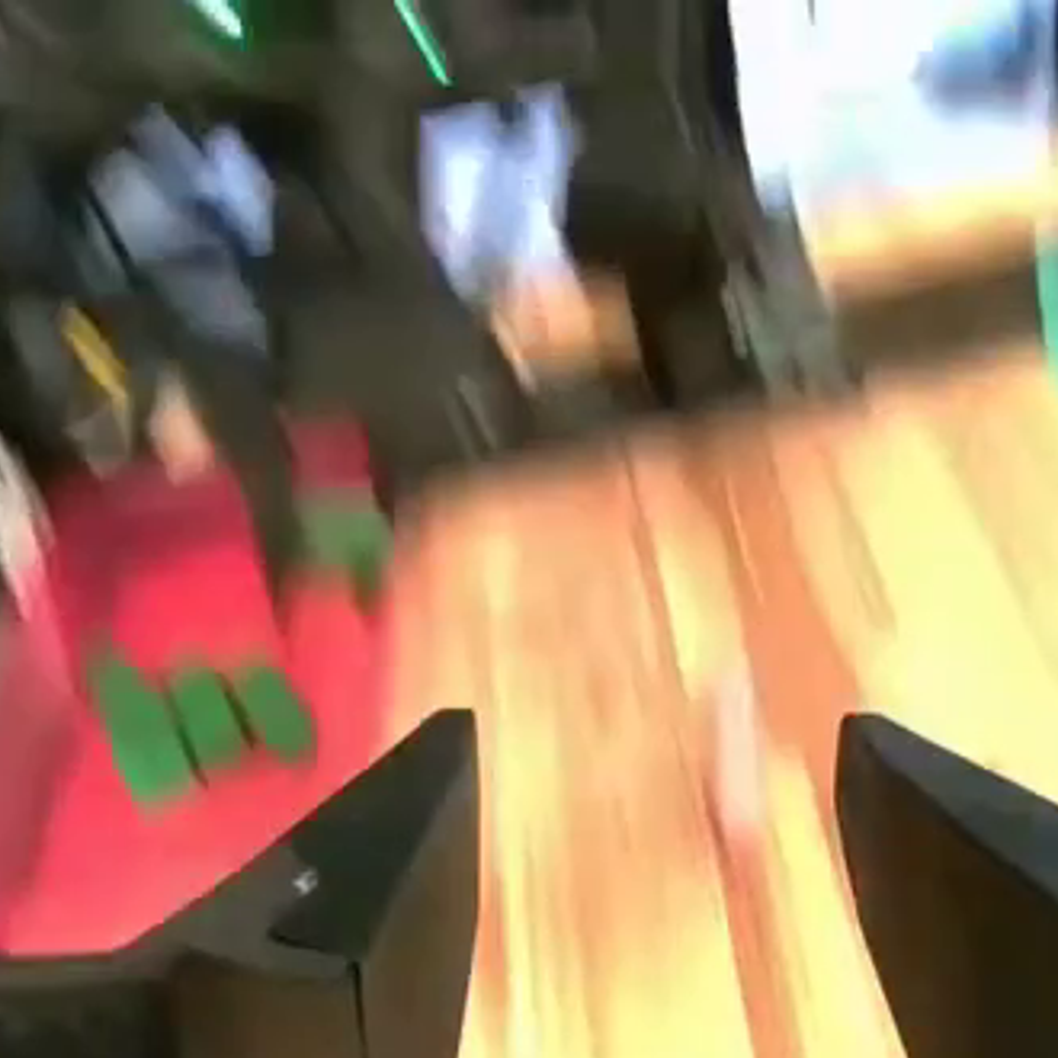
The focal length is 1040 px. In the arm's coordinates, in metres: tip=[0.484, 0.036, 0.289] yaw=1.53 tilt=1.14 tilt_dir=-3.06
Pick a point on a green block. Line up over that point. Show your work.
Green block: pixel (277, 719)
Where the gripper would land: below the image
Offset right in the image ~ -0.237 m
Offset up in the image ~ 0.235 m
Image right, in the arm's axes = (cos(yaw), sin(yaw)) = (cos(1.53), sin(1.53)) = (0.041, 0.999)
Image up, in the arm's axes = (-sin(yaw), cos(yaw)) = (-0.999, 0.041)
Move = offset right * image right + offset up * image up = -0.237 * (0.041, 0.999) + 0.235 * (-0.999, 0.041) = (-0.244, -0.227) m
Goal = tip + move = (0.484, 0.036) + (-0.244, -0.227) = (0.240, -0.191) m
Length of the move = sqrt((-0.244)**2 + (-0.227)**2) = 0.333 m
Lined up to begin with (within 0.02 m)? 0.333 >= 0.02, so no
